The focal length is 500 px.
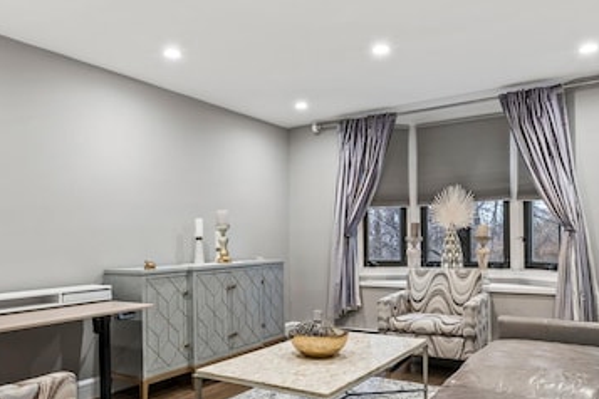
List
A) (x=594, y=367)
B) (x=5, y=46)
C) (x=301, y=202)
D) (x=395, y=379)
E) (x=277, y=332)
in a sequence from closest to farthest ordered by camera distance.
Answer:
(x=594, y=367), (x=5, y=46), (x=395, y=379), (x=277, y=332), (x=301, y=202)

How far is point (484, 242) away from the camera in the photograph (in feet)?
15.9

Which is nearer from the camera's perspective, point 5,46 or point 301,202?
point 5,46

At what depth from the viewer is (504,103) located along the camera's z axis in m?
4.67

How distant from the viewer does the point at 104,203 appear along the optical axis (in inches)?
150

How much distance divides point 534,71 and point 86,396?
4.31 meters

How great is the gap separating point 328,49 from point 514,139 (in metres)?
2.24

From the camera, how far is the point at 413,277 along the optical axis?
479 centimetres

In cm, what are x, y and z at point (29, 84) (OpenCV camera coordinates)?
(-184, -78, 339)

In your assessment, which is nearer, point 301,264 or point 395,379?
point 395,379

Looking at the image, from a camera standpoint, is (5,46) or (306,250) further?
(306,250)

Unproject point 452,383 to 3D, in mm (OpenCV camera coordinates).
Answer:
(741, 899, 2419)

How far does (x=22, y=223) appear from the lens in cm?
326

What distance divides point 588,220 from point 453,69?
1.72m

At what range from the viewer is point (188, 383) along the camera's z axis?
13.2 feet

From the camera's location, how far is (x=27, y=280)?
3.26 meters

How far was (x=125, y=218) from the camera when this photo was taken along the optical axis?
3980 millimetres

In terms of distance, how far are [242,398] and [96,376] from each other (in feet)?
3.67

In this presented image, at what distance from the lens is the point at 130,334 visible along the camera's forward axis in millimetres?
3633

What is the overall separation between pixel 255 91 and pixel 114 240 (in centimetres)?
184

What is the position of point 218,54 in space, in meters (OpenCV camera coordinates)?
(-0.59, -1.05, 3.70)

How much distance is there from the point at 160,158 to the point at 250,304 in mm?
1558

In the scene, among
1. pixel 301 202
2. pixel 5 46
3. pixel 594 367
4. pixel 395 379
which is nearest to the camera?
pixel 594 367
